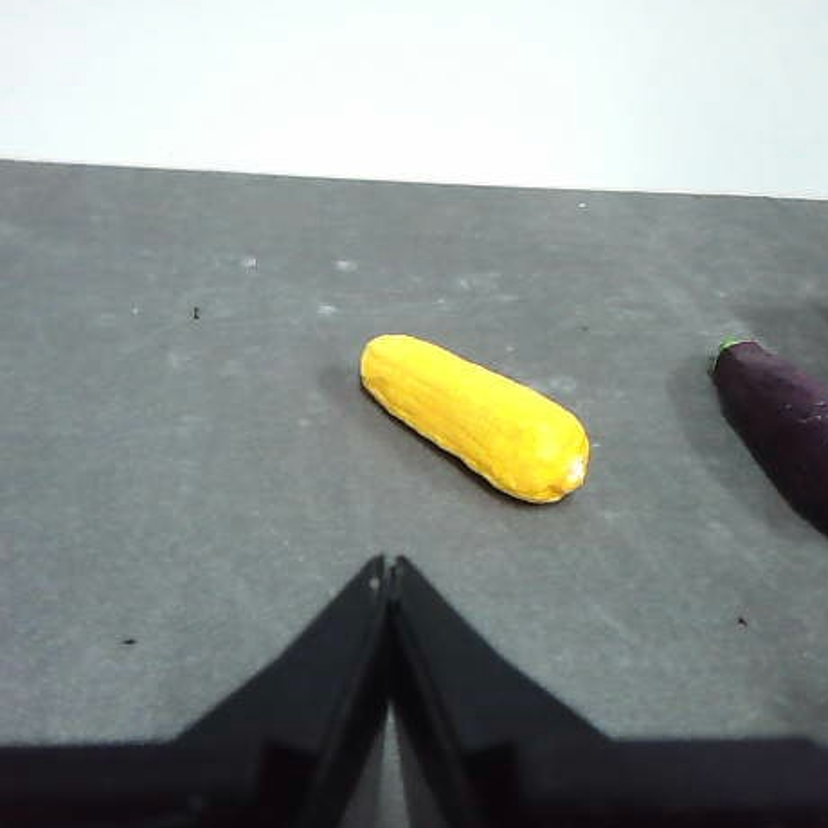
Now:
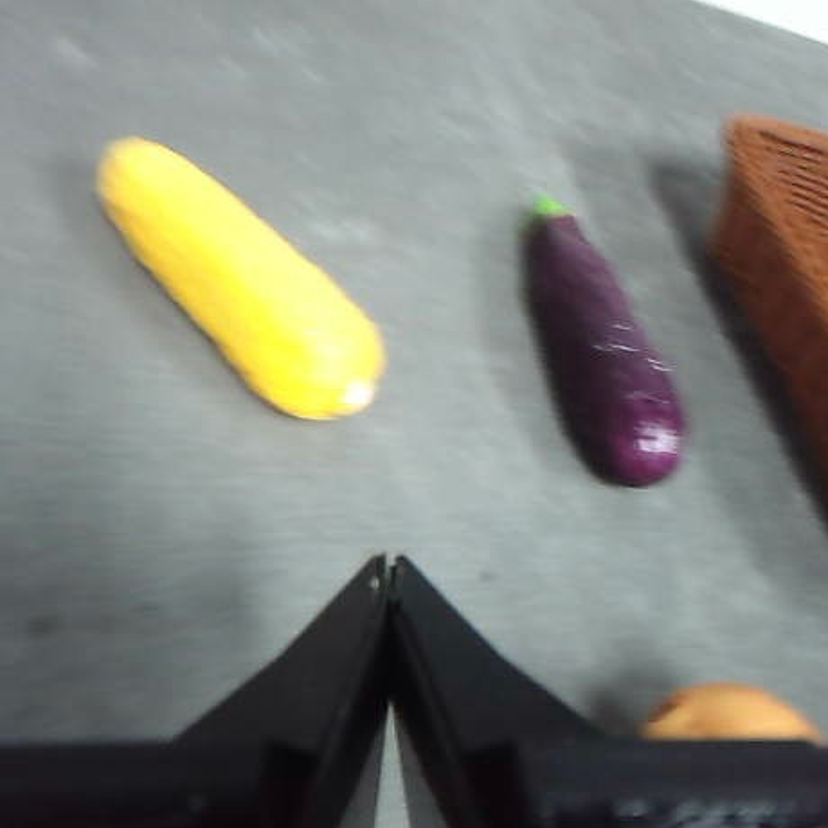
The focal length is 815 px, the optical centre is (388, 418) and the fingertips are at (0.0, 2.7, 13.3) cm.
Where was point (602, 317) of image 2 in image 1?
[802, 401]
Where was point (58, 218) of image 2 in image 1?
[329, 398]
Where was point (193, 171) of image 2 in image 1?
[425, 344]
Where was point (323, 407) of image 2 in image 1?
[550, 483]
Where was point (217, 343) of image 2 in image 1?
[458, 457]
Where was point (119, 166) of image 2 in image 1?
[372, 350]
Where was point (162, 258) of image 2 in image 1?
[409, 405]
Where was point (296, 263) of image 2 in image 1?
[512, 384]
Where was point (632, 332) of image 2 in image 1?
out of view
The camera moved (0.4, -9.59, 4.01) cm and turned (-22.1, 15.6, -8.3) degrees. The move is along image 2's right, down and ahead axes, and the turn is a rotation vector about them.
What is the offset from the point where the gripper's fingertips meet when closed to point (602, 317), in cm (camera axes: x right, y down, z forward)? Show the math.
Same point in image 1: (802, 401)
Lens distortion: small
With the camera's turn undone = (802, 401) rotated by (22.1, -15.6, 8.3) degrees = (589, 130)
Disparity in y = 130 - 317 = -187 px
Pixels from centre = 130 - 418 = -288 px
Depth = (focal length * move down - pixels from centre * move ahead) / disparity = (815 * (-9.59) - (-288) * 4.01) / (-187) = (-7815.85 - (-1154.88)) / (-187) = -6660.97 / (-187) = 35.6 cm
Right of the camera = (x - centre x) * depth / focal length = (602 - 388) * 35.6 / 815 = 9.3 cm
Down from the camera = (y - centre y) * depth / focal length = (317 - 418) * 35.6 / 815 = -4.4 cm
Offset = (right, down, depth) - fingertips = (9.3, -4.4, 35.6) - (0.0, 2.7, 13.3) = (9.3, -7.1, 22.3) cm
Would the fingertips close on that exact spot? no
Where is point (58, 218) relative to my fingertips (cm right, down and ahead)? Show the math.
Same point in image 1: (329, 398)
Lens distortion: small
With the camera's turn undone = (329, 398) rotated by (22.1, -15.6, 8.3) degrees = (106, 22)
Disparity in y = 22 - 218 = -196 px
Pixels from centre = 22 - 418 = -396 px
Depth = (focal length * move down - pixels from centre * move ahead) / disparity = (815 * (-9.59) - (-396) * 4.01) / (-196) = (-7815.85 - (-1587.96)) / (-196) = -6227.89 / (-196) = 31.8 cm
Right of the camera = (x - centre x) * depth / focal length = (58 - 388) * 31.8 / 815 = -12.9 cm
Down from the camera = (y - centre y) * depth / focal length = (218 - 418) * 31.8 / 815 = -7.8 cm
Offset = (right, down, depth) - fingertips = (-12.9, -7.8, 31.8) - (0.0, 2.7, 13.3) = (-12.9, -10.5, 18.5) cm
Would the fingertips close on that exact spot? no
